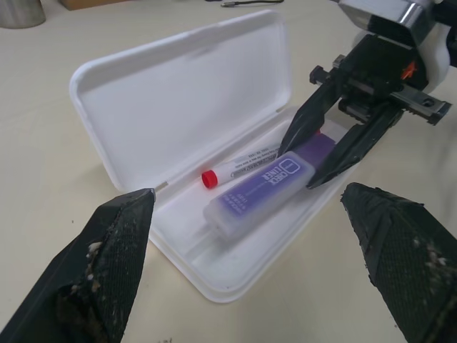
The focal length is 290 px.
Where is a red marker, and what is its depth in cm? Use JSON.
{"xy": [243, 166], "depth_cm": 23.6}
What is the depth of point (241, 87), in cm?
24.3
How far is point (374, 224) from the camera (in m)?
0.083
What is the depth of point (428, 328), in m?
0.062
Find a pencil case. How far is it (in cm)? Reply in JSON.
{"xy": [179, 107], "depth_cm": 20.4}
